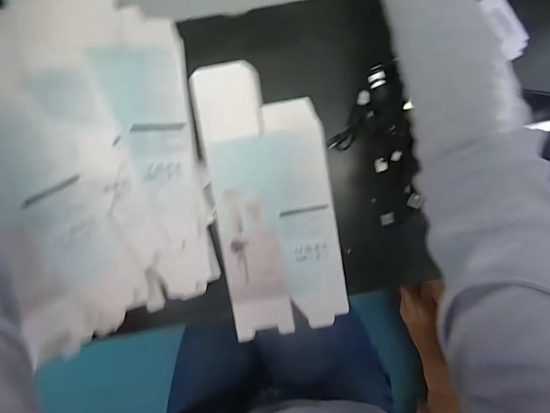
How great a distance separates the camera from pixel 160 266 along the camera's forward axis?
13.54 inches

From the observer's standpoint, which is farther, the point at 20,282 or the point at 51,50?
the point at 51,50

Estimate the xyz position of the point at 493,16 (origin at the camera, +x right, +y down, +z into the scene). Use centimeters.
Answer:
(22.2, -19.3, 38.7)

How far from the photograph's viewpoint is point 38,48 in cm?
32.7

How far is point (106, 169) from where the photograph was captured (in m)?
0.337

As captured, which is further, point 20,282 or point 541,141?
point 20,282

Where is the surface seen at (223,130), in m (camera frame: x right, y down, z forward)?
(-0.051, -0.074, 0.367)

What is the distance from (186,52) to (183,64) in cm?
1.3

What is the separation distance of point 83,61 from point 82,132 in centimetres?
6.9

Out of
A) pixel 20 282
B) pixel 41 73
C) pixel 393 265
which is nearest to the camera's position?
pixel 20 282

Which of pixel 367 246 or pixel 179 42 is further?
pixel 367 246

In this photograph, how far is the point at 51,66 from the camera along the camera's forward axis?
0.330 metres

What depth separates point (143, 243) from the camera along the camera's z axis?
0.340m

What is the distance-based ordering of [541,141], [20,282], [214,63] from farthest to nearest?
1. [214,63]
2. [20,282]
3. [541,141]

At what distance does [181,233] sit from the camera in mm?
351

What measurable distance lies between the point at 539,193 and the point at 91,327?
348mm

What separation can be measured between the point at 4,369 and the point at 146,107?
24.0 cm

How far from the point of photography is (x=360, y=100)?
38.2 centimetres

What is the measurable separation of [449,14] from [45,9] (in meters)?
0.339

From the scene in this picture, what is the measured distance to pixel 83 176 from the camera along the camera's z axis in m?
0.328

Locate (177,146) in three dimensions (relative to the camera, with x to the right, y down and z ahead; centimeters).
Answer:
(-9.3, -5.7, 35.9)

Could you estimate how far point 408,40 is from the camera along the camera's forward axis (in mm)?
291

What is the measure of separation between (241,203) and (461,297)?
216 millimetres
